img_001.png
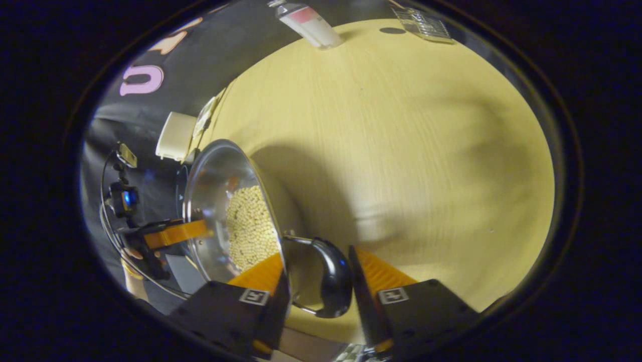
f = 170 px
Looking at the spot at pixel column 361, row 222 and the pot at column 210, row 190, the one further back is the pot at column 210, row 190.
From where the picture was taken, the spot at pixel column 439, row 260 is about 0.103 metres away.
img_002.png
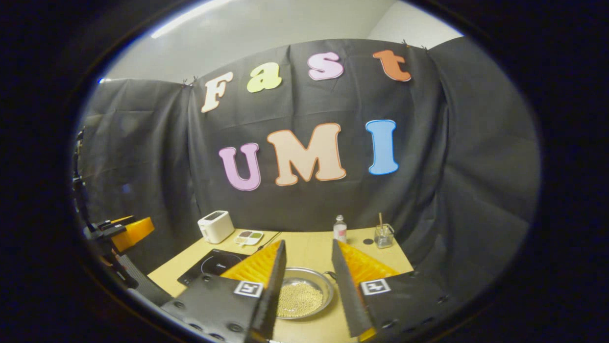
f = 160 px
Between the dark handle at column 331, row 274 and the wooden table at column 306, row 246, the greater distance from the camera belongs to the wooden table.
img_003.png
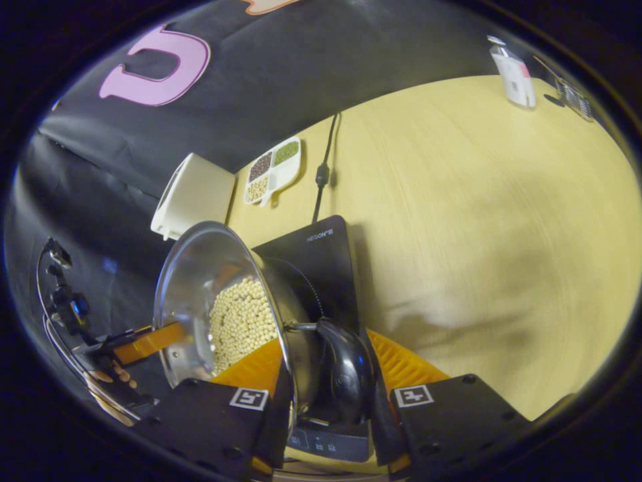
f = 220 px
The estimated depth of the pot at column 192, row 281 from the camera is 0.258 metres.
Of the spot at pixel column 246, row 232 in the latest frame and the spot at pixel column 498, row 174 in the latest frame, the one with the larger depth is the spot at pixel column 246, row 232 in the latest frame.
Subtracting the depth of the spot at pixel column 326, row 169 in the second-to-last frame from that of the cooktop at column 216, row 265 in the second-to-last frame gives -0.320 metres.
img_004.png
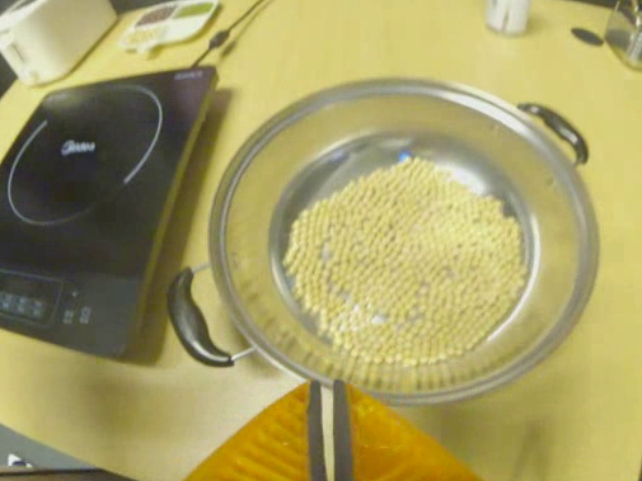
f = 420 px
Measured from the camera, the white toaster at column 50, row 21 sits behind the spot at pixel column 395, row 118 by 0.094 metres.
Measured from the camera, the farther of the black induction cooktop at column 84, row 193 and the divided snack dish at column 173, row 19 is the divided snack dish.
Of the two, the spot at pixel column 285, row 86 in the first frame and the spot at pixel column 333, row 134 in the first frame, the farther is the spot at pixel column 285, row 86 in the first frame.
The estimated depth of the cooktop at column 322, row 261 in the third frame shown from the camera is 0.214 metres.
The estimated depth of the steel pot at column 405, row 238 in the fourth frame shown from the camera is 0.320 metres.
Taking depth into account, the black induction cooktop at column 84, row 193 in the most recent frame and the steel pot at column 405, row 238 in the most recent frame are 0.286 metres apart.
